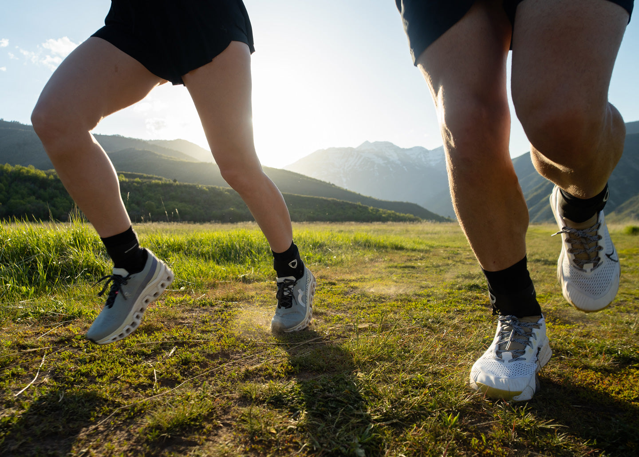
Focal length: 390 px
Planning a pinch grasp on the black crew sock seen at [513, 291]: how wide is it? Answer in mm. Just the number. Answer: 89
Quick check: how far is the white running shoe seen at [586, 260] from the black crew sock seen at [513, 291]? Answer in mm. Just the number. Answer: 214
Give your best guess for how wide the white running shoe seen at [586, 260] is. Answer in mm. Just the number. Answer: 115
